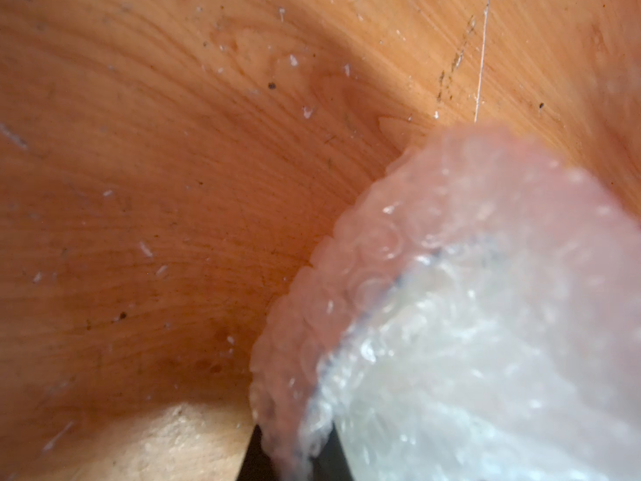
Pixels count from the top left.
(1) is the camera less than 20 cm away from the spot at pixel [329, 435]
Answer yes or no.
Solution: Yes
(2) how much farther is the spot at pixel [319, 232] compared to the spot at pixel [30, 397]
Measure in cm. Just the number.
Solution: 5.3
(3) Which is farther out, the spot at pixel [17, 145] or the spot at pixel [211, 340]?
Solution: spot at pixel [211, 340]
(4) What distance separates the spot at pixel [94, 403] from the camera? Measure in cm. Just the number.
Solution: 7.7
